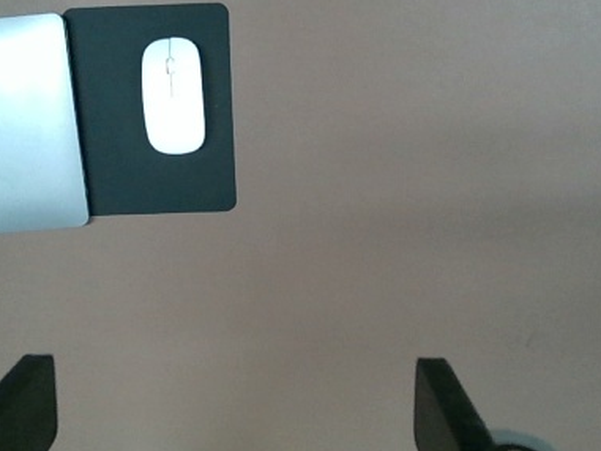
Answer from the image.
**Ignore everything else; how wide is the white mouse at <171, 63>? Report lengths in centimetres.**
5.9 cm

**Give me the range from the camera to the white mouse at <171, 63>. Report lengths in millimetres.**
599 mm

